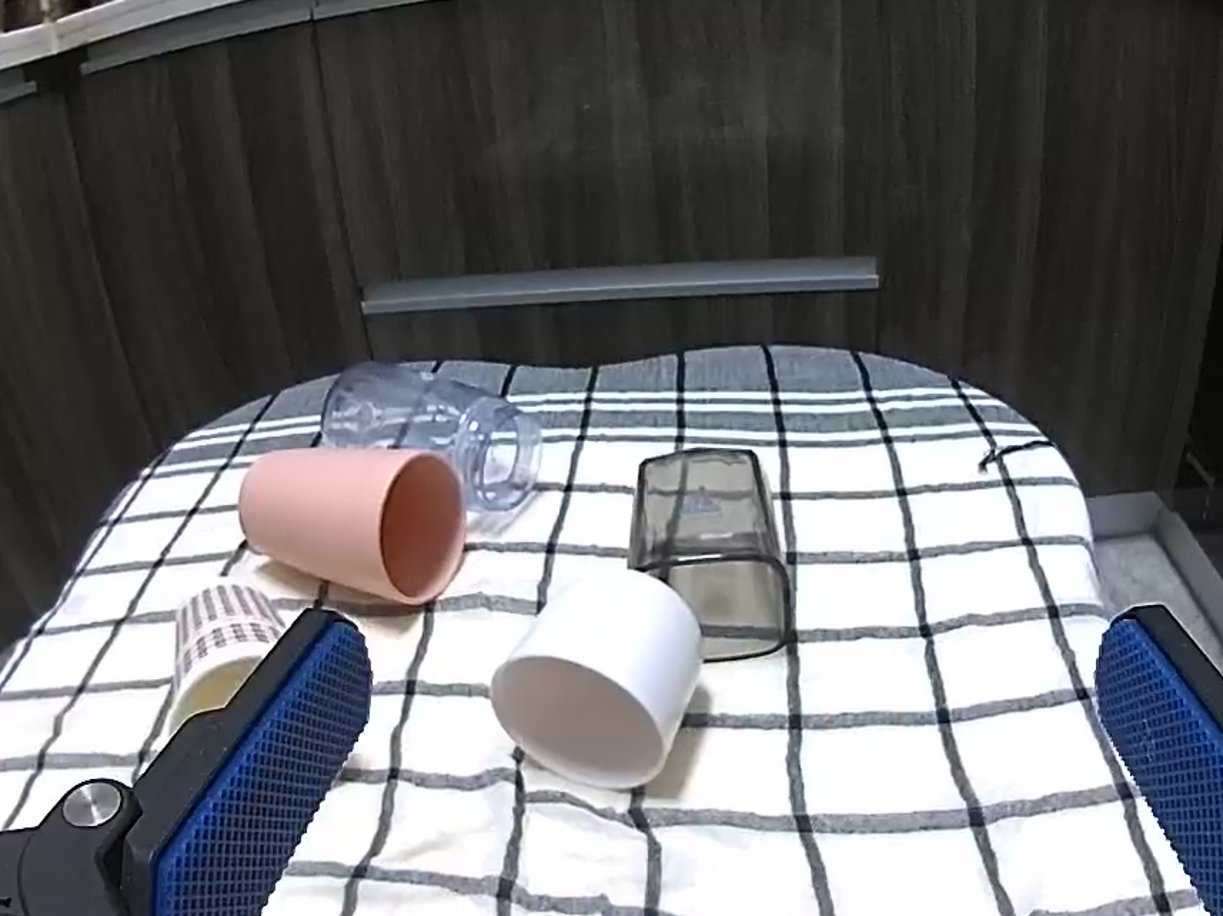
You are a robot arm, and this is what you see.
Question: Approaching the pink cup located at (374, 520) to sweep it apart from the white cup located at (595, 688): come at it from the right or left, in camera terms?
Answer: Right

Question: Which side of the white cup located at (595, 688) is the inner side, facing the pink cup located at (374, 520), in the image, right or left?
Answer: Left

